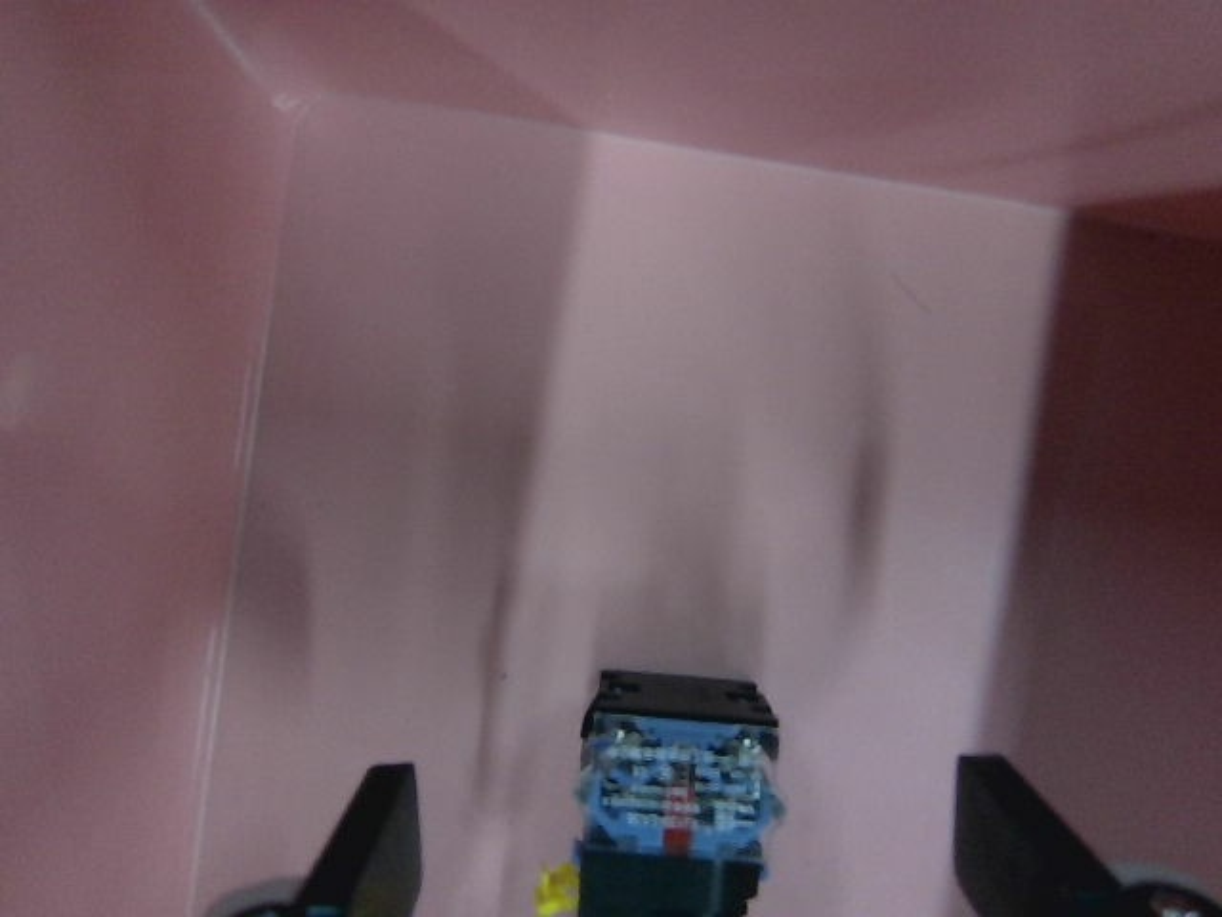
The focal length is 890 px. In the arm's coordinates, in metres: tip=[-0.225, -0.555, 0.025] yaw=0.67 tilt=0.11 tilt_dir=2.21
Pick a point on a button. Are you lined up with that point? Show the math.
Button: pixel (678, 791)
Where the gripper would land: (680, 780)
Gap right in the picture ≈ -0.001 m
Gap up in the picture ≈ 0.001 m
Picture right, in the arm's axes = (cos(yaw), sin(yaw)) = (cos(0.67), sin(0.67)) = (0.784, 0.621)
Picture up, in the arm's axes = (-sin(yaw), cos(yaw)) = (-0.621, 0.784)
Move = gap right × picture right + gap up × picture up = -0.001 × (0.784, 0.621) + 0.001 × (-0.621, 0.784) = (-0.001, 0.000) m
Goal = tip + move = (-0.225, -0.555) + (-0.001, 0.000) = (-0.226, -0.555) m
Distance to move = √((-0.001)² + 0.000²) = 0.001 m
Lined up (within 0.02 m)? 0.001 < 0.02, so yes
